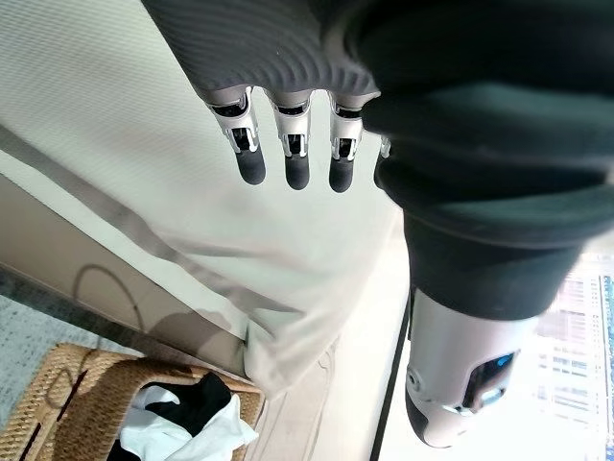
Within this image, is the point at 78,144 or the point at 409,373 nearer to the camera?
the point at 409,373

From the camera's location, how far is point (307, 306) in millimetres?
448

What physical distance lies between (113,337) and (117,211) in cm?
28.3

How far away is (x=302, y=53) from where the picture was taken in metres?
0.066

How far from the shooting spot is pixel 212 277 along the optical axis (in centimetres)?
40.5

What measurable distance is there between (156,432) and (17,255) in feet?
0.885

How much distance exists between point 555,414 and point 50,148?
7.294 ft

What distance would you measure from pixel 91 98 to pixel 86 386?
38.0 centimetres

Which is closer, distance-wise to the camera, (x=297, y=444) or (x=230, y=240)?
(x=230, y=240)

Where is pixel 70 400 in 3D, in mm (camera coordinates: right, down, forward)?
(-334, 201, 403)

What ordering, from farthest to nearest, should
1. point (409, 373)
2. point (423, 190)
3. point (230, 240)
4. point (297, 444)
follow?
point (297, 444)
point (230, 240)
point (409, 373)
point (423, 190)

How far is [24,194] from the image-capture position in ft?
0.883

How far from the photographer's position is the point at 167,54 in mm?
203

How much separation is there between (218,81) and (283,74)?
2.1cm

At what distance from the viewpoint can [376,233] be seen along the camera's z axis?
1.619ft

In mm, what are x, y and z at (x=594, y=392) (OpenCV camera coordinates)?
(1431, 725, 1542)

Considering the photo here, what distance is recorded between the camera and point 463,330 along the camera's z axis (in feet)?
0.197

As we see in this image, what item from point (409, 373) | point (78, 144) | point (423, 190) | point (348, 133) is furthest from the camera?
point (78, 144)

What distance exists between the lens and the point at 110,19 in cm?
18.2

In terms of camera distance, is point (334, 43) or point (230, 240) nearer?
point (334, 43)

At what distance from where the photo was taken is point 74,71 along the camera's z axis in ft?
0.642

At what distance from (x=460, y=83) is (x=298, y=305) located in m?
0.414

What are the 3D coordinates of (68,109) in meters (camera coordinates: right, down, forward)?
(-0.179, -0.103, 0.213)
